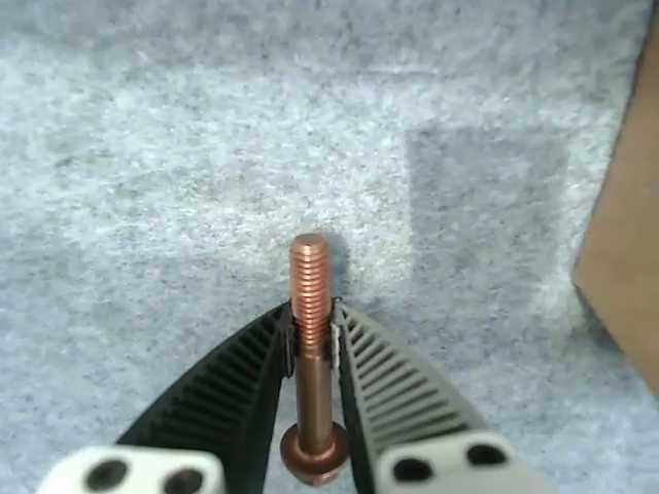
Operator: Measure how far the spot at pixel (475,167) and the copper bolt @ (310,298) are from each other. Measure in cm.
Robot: 5.1 centimetres
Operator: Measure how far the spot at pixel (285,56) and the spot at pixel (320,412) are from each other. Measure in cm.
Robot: 9.1 centimetres
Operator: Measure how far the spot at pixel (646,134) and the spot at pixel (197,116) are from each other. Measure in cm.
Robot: 9.6 centimetres
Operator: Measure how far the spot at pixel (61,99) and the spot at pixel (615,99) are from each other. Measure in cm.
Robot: 12.4 centimetres
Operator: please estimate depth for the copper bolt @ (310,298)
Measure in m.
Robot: 0.115 metres
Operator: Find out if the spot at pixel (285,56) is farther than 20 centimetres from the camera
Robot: no
